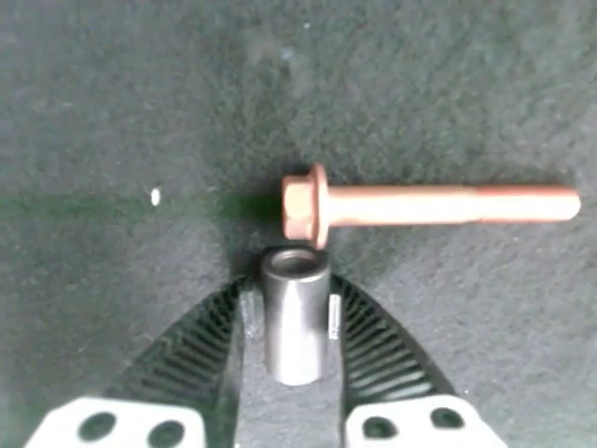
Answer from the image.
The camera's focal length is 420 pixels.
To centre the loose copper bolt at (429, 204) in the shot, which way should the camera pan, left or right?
Right
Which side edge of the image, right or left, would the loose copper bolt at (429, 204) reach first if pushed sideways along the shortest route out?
Right
